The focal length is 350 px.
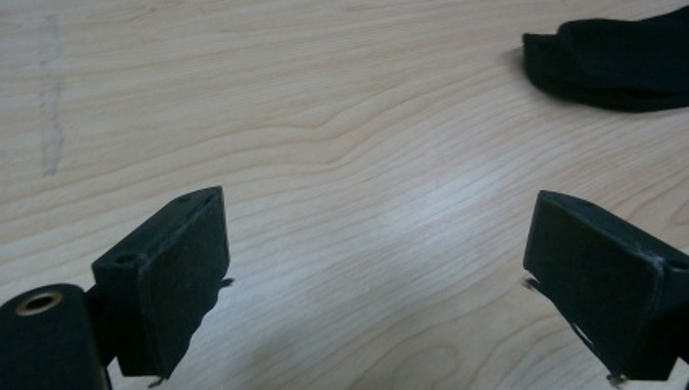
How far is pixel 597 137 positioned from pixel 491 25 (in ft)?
0.389

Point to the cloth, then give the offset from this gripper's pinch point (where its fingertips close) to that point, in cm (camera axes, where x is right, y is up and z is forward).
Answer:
[618, 56], offset (15.9, 9.3, 10.2)

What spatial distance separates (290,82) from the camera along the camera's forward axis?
0.203 metres

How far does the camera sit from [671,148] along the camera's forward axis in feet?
0.603

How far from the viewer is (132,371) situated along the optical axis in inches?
2.60

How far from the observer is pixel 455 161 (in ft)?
0.559

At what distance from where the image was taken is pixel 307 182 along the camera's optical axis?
15.9 cm

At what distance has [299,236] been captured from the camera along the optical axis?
0.141 metres

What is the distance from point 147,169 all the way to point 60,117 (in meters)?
0.064

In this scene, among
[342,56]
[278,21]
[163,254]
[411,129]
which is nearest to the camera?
[163,254]

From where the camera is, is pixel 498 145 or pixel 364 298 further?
pixel 498 145

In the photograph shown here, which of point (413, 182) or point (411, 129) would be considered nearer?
point (413, 182)

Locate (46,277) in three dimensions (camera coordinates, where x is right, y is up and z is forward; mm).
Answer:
(-108, -30, 127)

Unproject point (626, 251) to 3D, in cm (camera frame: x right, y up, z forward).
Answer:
(5.3, -1.1, 6.6)

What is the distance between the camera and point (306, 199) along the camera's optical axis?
0.502 feet

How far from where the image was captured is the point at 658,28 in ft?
0.738

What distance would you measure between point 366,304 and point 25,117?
19.2cm

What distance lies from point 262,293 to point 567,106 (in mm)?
195
